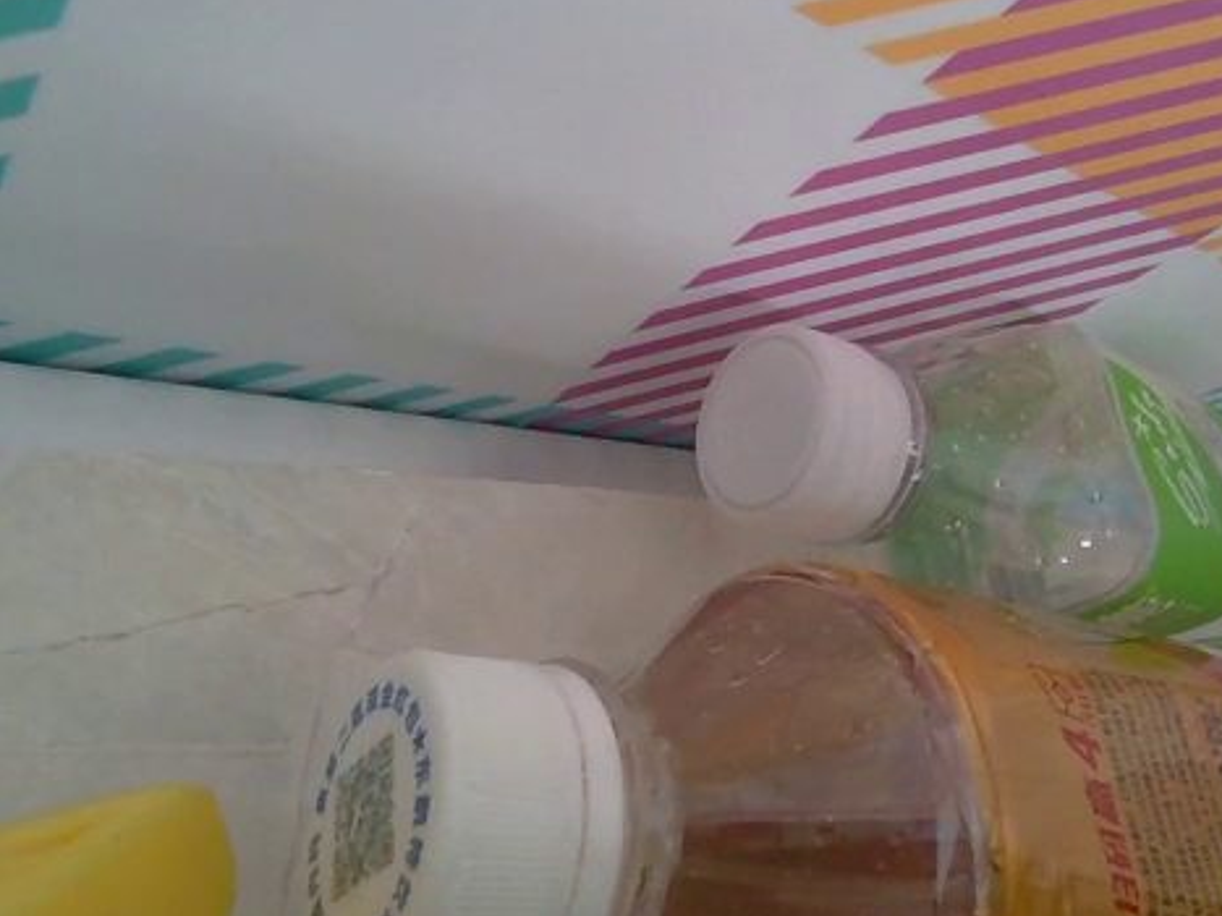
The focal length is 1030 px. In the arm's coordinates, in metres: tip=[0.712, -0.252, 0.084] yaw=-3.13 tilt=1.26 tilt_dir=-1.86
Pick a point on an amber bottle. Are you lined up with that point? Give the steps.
Amber bottle: at (959, 838)
Where the gripper would land, going straight down: (650, 872)
Offset right in the picture ≈ 0.019 m
Offset up in the picture ≈ 0.001 m
Picture right, in the arm's axes = (cos(yaw), sin(yaw)) = (cos(-3.13), sin(-3.13)) = (-1.000, -0.012)
Picture up, in the arm's axes = (-sin(yaw), cos(yaw)) = (0.012, -1.000)
Move = offset right · picture right + offset up · picture up = 0.019 · (-1.000, -0.012) + 0.001 · (0.012, -1.000) = (-0.019, -0.001) m
Target = tip + move = (0.712, -0.252) + (-0.019, -0.001) = (0.693, -0.253) m
Distance to move = √((-0.019)² + (-0.001)²) = 0.019 m
Lined up (within 0.02 m)? 0.019 < 0.02, so yes
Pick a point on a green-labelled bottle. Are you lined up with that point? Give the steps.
Green-labelled bottle: at (1092, 485)
Where the gripper would land, going straight down: (650, 872)
Offset right in the picture ≈ 0.075 m
Offset up in the picture ≈ 0.073 m
Picture right, in the arm's axes = (cos(yaw), sin(yaw)) = (cos(-3.13), sin(-3.13)) = (-1.000, -0.012)
Picture up, in the arm's axes = (-sin(yaw), cos(yaw)) = (0.012, -1.000)
Move = offset right · picture right + offset up · picture up = 0.075 · (-1.000, -0.012) + 0.073 · (0.012, -1.000) = (-0.074, -0.074) m
Target = tip + move = (0.712, -0.252) + (-0.074, -0.074) = (0.638, -0.326) m
Distance to move = √((-0.074)² + (-0.074)²) = 0.105 m
Lined up (within 0.02 m)? 0.105 ≥ 0.02, so no
